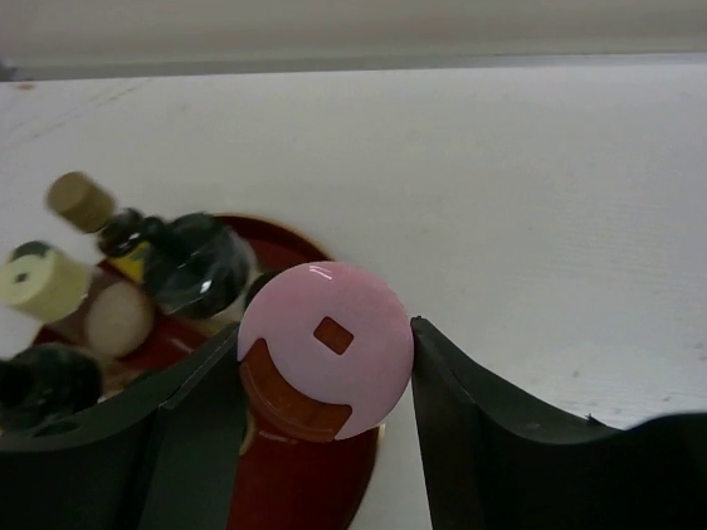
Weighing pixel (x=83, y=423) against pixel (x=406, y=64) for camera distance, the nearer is pixel (x=83, y=423).
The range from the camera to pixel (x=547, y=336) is 13.3 inches.
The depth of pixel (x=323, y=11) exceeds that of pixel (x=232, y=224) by 2.7 inches.
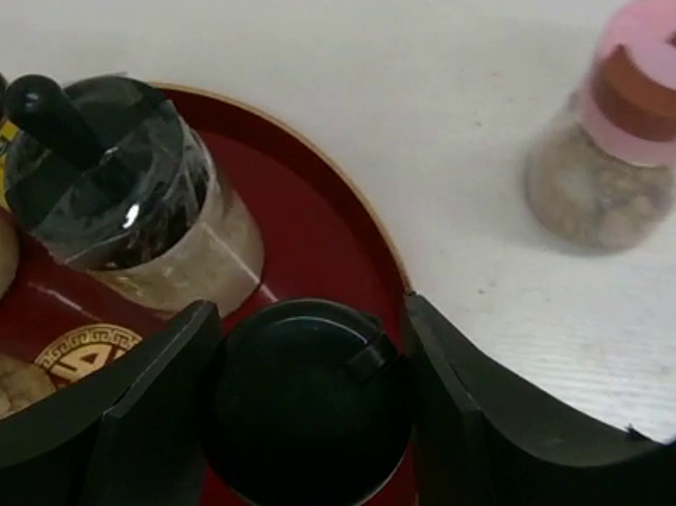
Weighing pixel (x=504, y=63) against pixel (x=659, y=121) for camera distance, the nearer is pixel (x=659, y=121).
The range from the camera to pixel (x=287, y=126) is 11.9 inches.
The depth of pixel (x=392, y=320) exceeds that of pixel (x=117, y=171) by 3.2 inches.
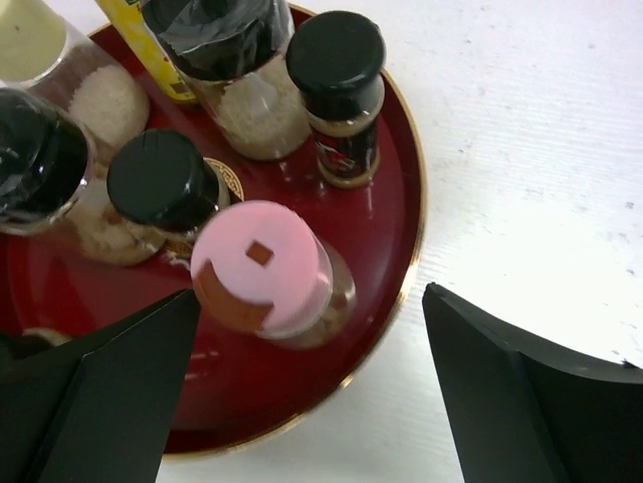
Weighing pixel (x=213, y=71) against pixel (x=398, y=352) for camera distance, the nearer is pixel (x=213, y=71).
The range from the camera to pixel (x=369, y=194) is 9.8 inches.
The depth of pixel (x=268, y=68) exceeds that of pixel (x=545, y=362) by 4.4 inches.
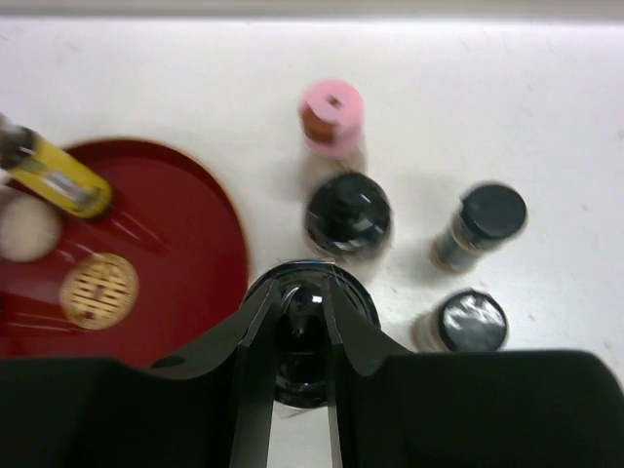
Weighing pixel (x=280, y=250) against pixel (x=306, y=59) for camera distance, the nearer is pixel (x=280, y=250).
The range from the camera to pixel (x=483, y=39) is 16.4 inches.
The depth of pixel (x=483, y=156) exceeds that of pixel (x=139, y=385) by 13.2 inches.
